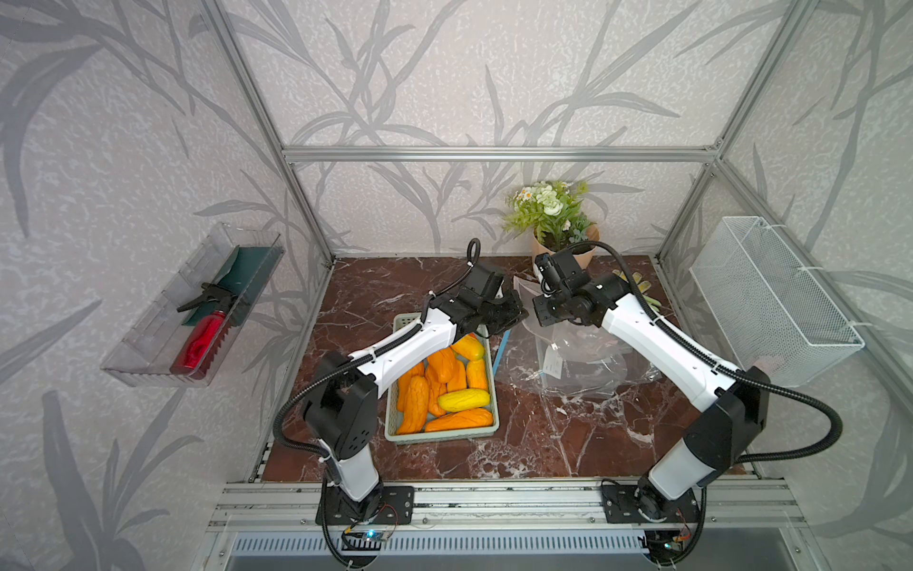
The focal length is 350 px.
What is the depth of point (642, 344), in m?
0.52
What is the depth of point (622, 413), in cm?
88.3
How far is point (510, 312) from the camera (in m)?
0.74
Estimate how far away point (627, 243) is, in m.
1.25
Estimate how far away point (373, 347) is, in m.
0.51
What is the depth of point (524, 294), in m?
0.85
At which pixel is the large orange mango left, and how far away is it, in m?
(416, 404), 0.809 m
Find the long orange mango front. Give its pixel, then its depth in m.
(465, 418), 0.820 m
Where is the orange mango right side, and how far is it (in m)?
(477, 369), 0.907 m
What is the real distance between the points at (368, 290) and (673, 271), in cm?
104.4
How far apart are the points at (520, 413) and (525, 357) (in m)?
0.16
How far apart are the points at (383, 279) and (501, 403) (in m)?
0.57
